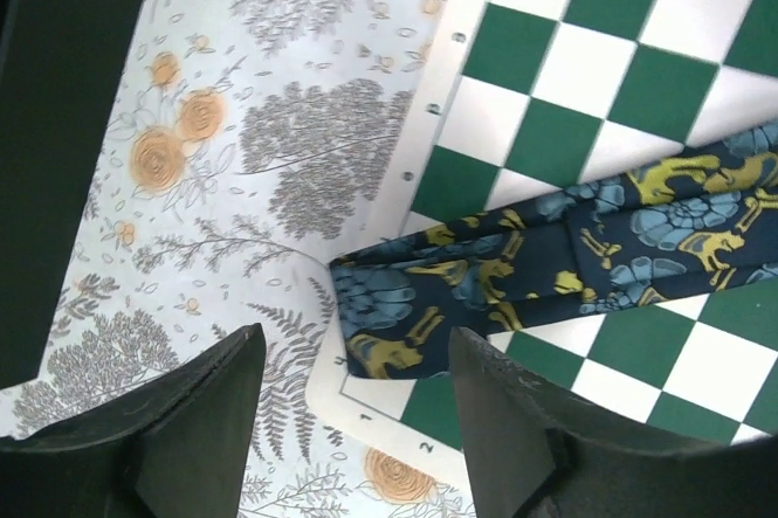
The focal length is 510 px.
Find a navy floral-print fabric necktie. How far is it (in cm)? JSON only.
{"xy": [727, 216], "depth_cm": 21.9}
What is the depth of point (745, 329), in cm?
23.1
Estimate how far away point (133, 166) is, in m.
0.319
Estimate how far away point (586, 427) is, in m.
0.076
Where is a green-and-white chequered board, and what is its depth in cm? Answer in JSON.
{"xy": [613, 75], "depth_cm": 23.9}
